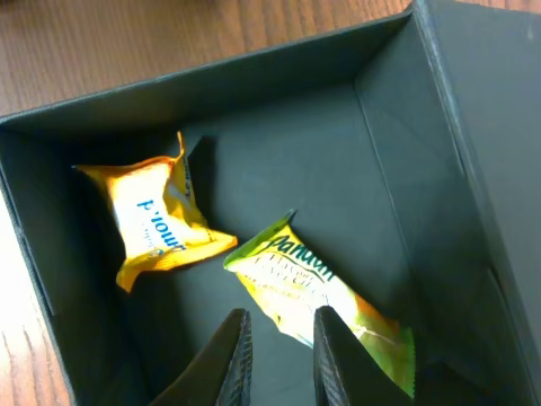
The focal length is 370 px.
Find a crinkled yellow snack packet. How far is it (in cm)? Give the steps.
Location: (169, 237)
Opposite edges: (135, 164), (178, 265)
Size in pixels = √((178 − 135)² + (265 − 164)²) = 110 px
Physical size ≈ 5.8 cm
Depth = focal length × physical size / size in pixels = 370 × 5.8 / 110 = 19.5 cm
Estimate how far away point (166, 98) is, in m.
0.164
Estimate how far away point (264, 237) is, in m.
0.195
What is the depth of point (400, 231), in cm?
23.5
